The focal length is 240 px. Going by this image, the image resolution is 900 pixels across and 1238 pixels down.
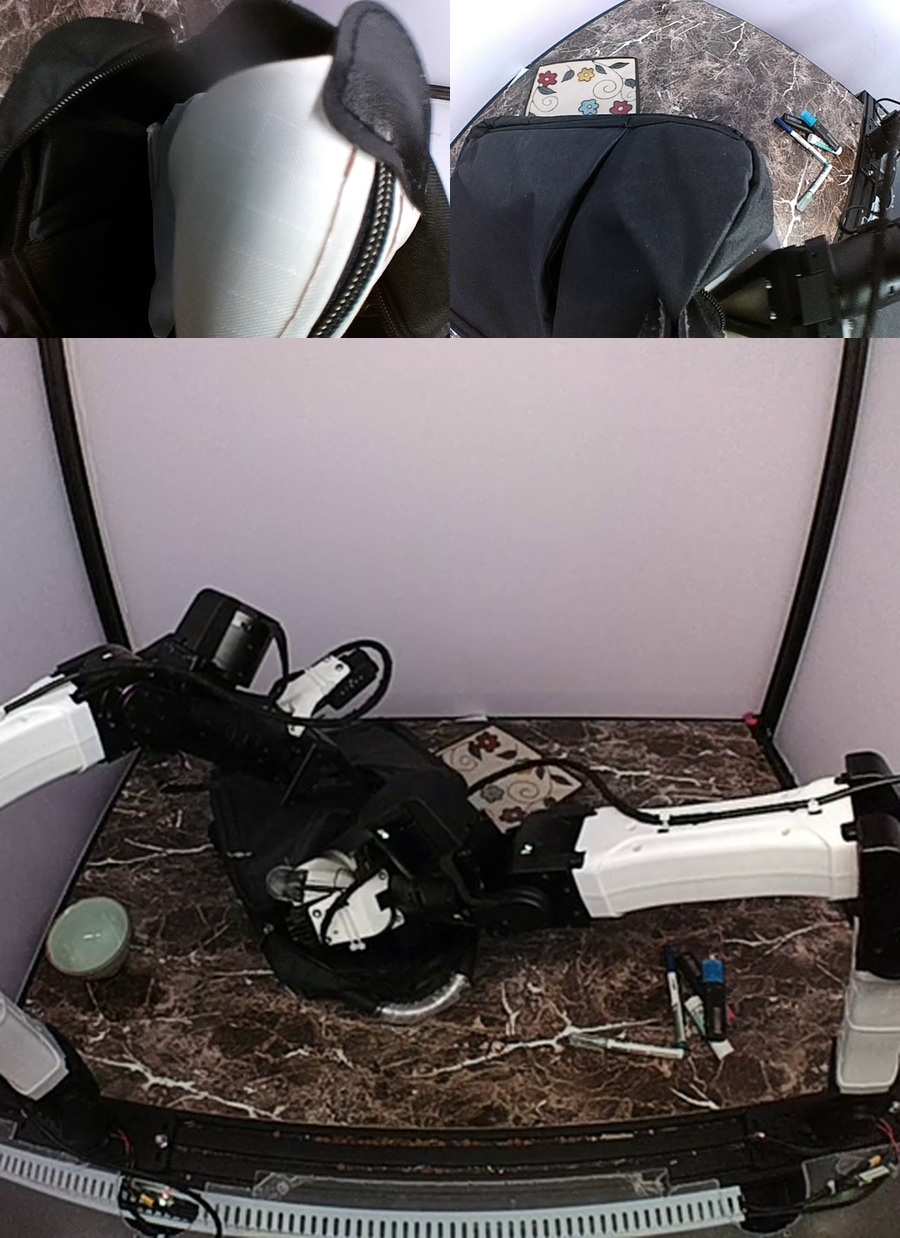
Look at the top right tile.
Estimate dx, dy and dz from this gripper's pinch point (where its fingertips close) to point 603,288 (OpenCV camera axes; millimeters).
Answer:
(-37, 9, 23)

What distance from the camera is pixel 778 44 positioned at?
54.5cm

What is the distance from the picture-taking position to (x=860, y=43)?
44.3 cm

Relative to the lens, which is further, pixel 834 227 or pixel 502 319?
pixel 834 227

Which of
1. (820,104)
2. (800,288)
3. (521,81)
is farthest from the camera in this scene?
(820,104)

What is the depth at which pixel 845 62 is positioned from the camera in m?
0.513

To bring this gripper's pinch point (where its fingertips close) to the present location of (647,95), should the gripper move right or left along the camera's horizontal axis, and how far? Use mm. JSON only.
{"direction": "left", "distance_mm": 41}

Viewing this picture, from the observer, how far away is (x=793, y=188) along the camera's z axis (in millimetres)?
389

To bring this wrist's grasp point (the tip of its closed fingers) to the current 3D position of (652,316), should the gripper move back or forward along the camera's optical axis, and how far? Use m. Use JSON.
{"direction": "back", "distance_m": 0.022}

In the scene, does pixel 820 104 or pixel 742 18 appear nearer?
pixel 820 104

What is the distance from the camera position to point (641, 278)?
0.105 m

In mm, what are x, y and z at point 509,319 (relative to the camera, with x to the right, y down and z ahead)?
(-170, 159, 183)

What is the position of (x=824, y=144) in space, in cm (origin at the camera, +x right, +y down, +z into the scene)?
(31.1, -5.0, 41.3)

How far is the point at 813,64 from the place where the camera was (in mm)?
536

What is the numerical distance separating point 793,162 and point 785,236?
0.138 meters

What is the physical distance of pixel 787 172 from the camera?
1.308 ft

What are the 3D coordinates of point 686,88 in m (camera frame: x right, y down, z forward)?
(0.033, -0.156, 0.445)

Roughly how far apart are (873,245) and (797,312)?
6.3 centimetres

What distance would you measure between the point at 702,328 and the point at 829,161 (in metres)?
0.482

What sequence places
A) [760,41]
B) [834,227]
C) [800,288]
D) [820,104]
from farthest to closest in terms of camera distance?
[760,41] → [820,104] → [834,227] → [800,288]

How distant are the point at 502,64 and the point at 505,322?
0.472m

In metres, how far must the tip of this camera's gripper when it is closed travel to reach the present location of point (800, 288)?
0.065

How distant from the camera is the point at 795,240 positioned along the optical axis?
0.354 m

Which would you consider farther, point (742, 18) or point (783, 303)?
point (742, 18)

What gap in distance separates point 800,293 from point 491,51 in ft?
1.871

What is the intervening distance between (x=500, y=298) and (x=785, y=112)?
56.1cm

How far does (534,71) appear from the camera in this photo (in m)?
0.433
